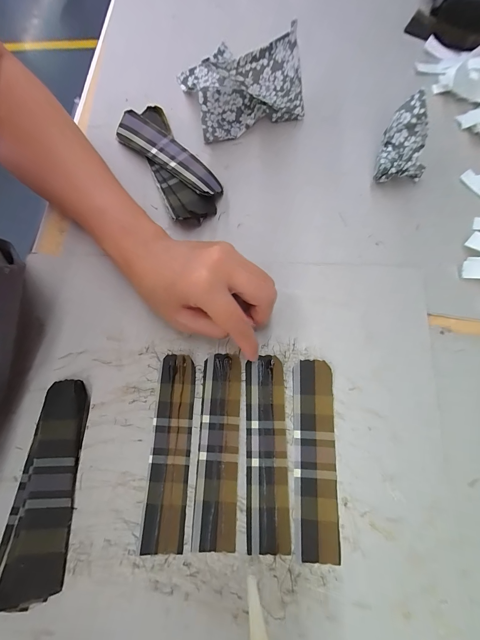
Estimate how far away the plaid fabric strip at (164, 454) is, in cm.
22.4
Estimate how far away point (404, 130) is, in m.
0.240
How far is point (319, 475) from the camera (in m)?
0.217
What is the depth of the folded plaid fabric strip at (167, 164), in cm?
29.2
